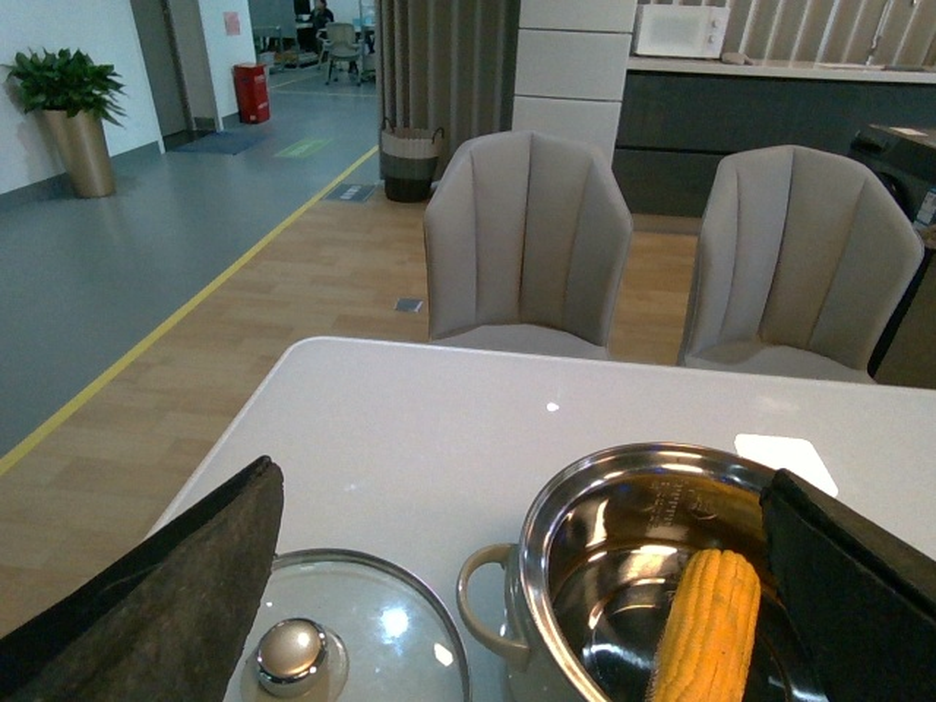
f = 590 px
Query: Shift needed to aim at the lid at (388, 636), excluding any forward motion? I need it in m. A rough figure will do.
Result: left by 0.07 / down by 0.34
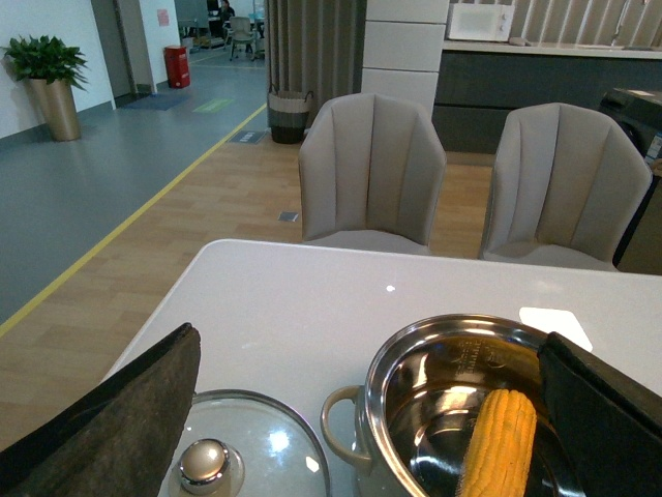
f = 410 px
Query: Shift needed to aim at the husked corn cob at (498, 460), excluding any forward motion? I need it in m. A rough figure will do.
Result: right by 0.12 / down by 0.22
